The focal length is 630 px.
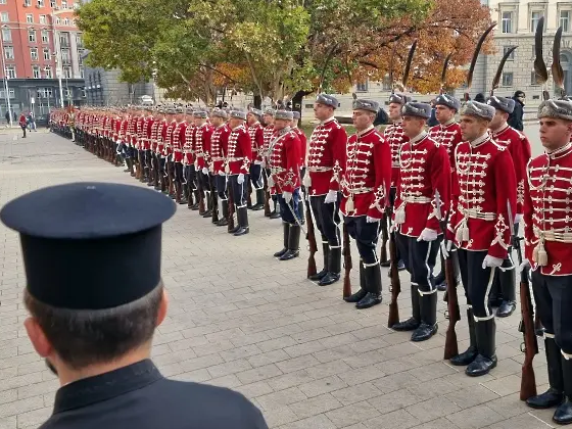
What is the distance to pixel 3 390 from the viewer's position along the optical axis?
5.72m

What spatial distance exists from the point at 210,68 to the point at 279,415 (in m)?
21.2

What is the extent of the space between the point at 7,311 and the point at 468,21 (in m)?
28.0

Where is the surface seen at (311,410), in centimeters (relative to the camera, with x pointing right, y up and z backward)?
(20, -154, -498)

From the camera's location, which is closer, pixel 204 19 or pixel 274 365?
pixel 274 365

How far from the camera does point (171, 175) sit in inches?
636

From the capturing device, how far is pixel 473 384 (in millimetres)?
5255

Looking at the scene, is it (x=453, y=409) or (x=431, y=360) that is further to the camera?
(x=431, y=360)

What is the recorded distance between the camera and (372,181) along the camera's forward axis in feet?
23.9

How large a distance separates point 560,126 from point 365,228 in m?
3.18

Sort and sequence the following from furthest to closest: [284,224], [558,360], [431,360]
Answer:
1. [284,224]
2. [431,360]
3. [558,360]

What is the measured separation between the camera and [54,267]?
5.10 feet

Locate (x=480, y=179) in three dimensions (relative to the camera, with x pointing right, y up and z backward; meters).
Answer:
(1.69, 0.31, -5.36)

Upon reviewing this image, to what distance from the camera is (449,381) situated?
5331 mm

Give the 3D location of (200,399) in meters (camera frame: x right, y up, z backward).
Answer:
(-0.21, -0.46, -1.58)

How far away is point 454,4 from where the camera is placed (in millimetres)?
31776

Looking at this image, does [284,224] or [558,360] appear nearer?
[558,360]

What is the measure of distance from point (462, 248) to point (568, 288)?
1211 mm

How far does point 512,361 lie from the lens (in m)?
5.69

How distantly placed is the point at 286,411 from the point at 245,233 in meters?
6.89

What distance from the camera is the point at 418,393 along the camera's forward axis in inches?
202

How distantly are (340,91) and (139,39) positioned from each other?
29.4ft

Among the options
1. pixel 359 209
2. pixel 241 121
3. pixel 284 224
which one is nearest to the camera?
pixel 359 209
